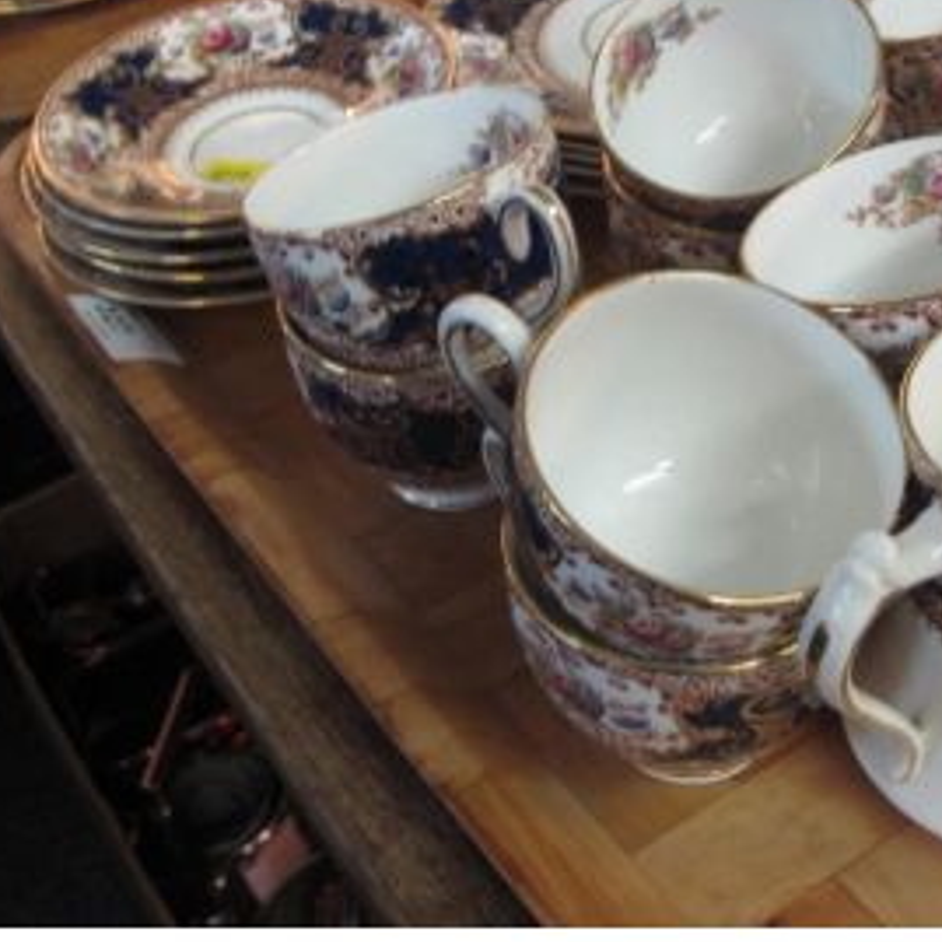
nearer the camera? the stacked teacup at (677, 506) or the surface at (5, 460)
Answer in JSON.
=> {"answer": "stacked teacup at (677, 506)"}
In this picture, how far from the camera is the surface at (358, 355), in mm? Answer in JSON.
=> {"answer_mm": 635}
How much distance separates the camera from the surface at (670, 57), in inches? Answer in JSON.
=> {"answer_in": 28.3}
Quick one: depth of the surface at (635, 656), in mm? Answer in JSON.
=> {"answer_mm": 570}
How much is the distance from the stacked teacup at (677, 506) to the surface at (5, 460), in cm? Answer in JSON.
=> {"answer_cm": 48.7}
